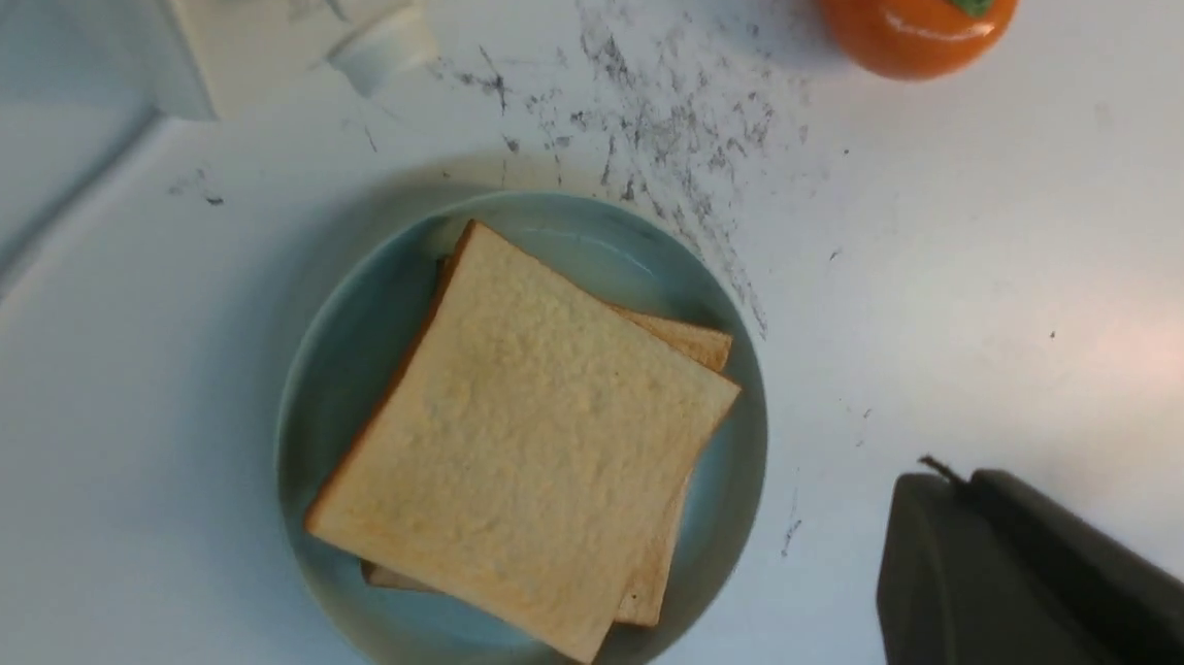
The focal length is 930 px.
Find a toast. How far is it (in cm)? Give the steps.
Pixel: (500, 488)
Edge pixels: (446, 592), (606, 306)
Span in the image = √((606 − 446)² + (592 − 306)²) = 328 px
True span ≈ 11.1 cm
Depth = focal length × true span / span in the image = 930 × 11.1 / 328 = 31.5 cm
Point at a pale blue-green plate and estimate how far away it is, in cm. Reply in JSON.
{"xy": [597, 243], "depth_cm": 35.8}
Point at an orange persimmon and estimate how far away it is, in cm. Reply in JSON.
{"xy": [913, 27], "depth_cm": 34.5}
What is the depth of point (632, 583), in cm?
33.9
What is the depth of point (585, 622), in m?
0.330
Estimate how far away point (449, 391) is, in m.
0.311
